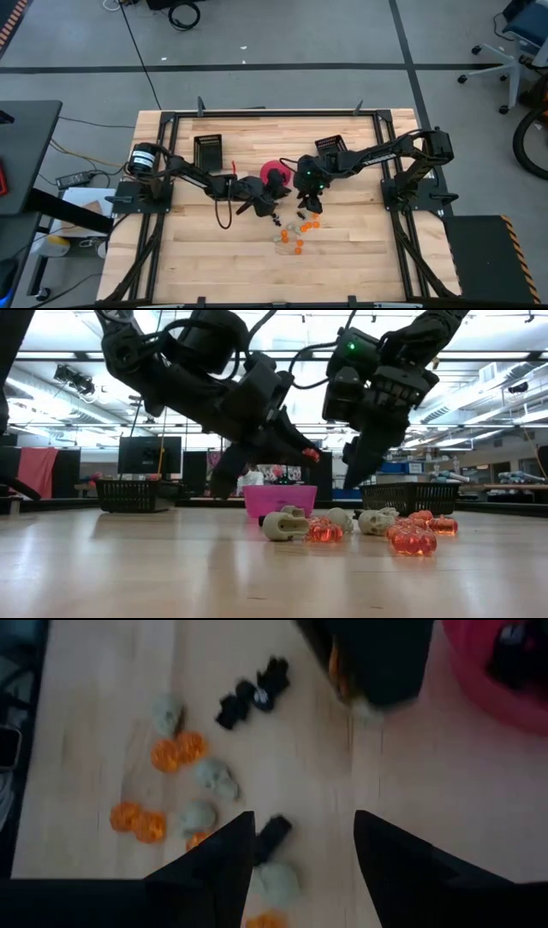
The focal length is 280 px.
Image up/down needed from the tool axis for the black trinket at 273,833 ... Down
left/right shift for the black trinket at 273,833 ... 13 mm left
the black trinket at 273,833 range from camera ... 154 mm
